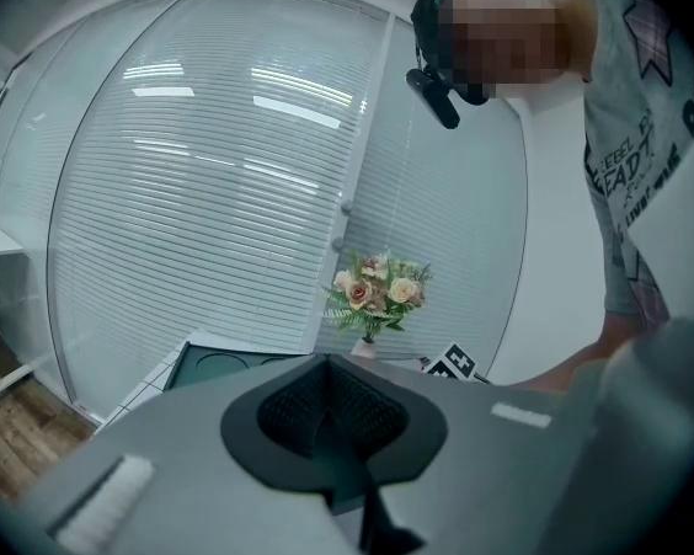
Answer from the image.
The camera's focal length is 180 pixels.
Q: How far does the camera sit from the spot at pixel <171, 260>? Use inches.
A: Around 15.2 in
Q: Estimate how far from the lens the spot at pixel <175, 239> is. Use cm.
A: Around 38.2 cm
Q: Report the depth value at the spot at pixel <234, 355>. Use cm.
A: Around 28.7 cm
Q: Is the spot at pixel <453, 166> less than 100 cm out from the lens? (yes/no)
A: Yes
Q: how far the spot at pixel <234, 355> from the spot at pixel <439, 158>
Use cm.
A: Around 88.3 cm
